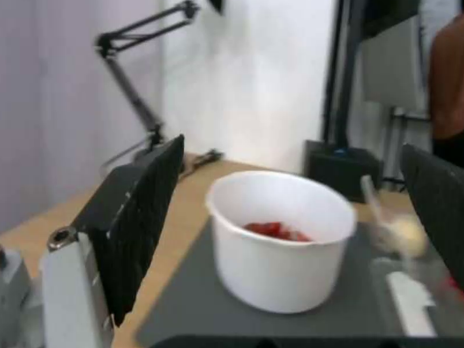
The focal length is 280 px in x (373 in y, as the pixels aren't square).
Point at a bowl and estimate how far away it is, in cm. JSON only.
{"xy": [281, 247], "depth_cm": 35.0}
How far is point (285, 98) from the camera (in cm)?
89.6
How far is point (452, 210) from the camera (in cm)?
9.4
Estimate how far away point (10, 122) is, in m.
0.84
